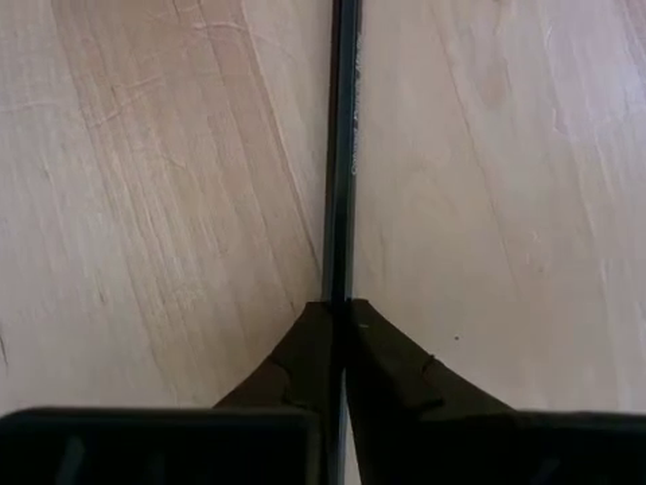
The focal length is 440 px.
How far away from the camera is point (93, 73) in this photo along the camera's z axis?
8.8 centimetres

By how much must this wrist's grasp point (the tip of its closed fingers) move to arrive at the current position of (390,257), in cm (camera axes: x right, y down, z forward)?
(1.1, -1.7, -1.6)

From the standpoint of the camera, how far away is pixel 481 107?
0.09m

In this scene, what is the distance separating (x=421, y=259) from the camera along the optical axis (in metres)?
0.09

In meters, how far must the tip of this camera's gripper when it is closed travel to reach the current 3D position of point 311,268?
0.02

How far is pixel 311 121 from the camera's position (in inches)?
3.63

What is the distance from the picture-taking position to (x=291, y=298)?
92 mm

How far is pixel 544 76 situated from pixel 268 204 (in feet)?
0.21

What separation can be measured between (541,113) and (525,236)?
0.085 feet

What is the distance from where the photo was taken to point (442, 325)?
0.310ft

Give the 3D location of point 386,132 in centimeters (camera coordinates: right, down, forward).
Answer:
(1.3, -2.3, 9.3)

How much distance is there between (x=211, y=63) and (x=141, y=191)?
0.03 meters

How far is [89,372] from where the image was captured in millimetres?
88

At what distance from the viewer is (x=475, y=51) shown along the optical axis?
93mm

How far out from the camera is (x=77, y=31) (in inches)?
3.44

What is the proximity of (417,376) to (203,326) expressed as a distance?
46 mm

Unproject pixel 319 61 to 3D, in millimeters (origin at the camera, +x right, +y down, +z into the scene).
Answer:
(-1, -38, 92)

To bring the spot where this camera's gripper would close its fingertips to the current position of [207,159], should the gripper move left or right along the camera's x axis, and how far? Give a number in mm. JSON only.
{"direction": "left", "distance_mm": 27}

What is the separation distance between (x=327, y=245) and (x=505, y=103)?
0.05 metres

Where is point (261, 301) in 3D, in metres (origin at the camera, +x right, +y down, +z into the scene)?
(-0.013, 0.012, 0.091)

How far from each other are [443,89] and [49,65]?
0.270ft
